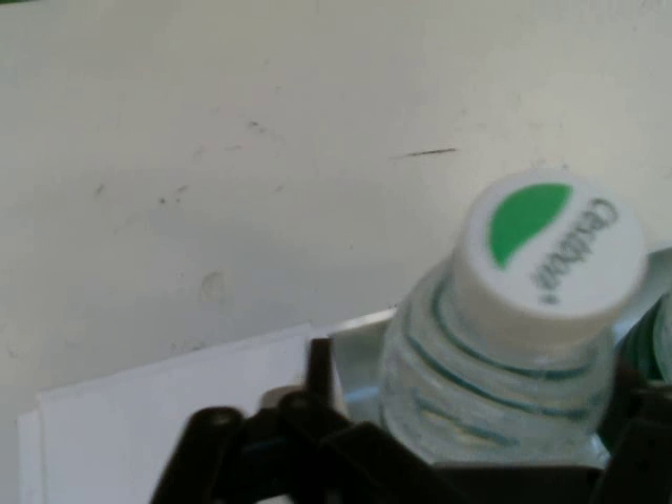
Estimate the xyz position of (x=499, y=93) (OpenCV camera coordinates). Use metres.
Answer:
(0.099, -0.096, 0.388)

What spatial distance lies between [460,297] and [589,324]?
0.080 feet

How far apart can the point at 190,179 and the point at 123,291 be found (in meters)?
0.08

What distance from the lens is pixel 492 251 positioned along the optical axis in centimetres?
11.5

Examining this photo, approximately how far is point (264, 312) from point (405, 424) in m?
0.17

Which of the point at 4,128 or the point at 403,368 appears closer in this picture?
the point at 403,368

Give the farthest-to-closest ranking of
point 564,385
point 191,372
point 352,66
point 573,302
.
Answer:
point 352,66 → point 191,372 → point 564,385 → point 573,302

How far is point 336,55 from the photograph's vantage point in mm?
412

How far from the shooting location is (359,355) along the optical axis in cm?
25.2

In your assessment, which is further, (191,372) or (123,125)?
(123,125)

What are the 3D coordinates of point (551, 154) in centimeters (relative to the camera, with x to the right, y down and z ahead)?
(12.2, -5.5, 36.2)

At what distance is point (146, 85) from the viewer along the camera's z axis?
1.337ft

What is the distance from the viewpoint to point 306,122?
385 mm

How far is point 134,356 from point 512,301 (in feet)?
0.80

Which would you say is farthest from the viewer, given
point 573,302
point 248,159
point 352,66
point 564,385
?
point 352,66

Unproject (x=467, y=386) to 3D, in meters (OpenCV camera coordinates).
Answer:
(0.029, 0.030, 0.143)

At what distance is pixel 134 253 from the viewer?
0.34m

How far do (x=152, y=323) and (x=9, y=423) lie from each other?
7.8cm

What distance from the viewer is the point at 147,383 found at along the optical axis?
224 millimetres

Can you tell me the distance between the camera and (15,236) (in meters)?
0.35

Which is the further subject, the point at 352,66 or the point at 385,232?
the point at 352,66

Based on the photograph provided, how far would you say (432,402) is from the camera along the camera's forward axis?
154 mm

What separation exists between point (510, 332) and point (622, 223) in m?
0.03
